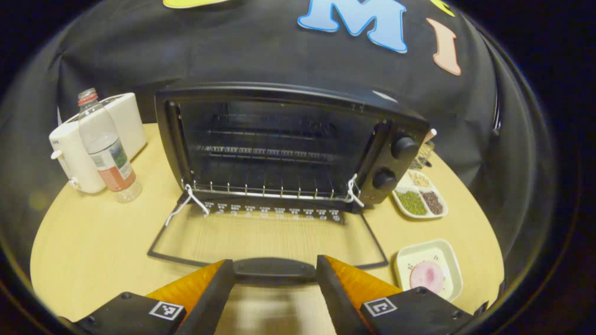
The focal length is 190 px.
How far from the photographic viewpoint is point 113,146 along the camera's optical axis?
173mm

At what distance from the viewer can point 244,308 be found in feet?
0.48

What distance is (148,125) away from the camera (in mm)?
460

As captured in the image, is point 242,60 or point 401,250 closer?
point 401,250

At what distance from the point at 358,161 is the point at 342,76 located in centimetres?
36.7

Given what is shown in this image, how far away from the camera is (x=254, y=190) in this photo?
266mm

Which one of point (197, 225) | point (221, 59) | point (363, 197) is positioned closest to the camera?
point (197, 225)

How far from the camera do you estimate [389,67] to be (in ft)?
1.52

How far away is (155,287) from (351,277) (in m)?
0.22

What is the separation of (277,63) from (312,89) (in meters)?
0.34

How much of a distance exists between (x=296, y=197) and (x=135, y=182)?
276 mm

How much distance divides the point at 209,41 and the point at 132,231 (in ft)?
1.73

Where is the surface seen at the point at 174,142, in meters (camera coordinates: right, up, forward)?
(-0.148, 0.038, 0.193)

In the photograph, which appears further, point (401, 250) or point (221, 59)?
point (221, 59)

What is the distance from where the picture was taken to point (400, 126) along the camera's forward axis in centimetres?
20.6

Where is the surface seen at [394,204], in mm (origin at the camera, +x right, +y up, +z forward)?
(189, -76, 326)

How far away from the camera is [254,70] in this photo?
437 mm

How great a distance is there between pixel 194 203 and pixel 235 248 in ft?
0.33

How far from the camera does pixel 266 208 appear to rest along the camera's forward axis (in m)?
0.28

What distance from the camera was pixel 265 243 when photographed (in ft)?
0.75

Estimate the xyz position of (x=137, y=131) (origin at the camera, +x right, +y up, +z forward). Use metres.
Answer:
(-0.366, 0.105, 0.314)

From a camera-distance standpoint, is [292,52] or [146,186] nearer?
[146,186]

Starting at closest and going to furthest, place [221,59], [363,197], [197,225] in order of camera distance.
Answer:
[197,225]
[363,197]
[221,59]
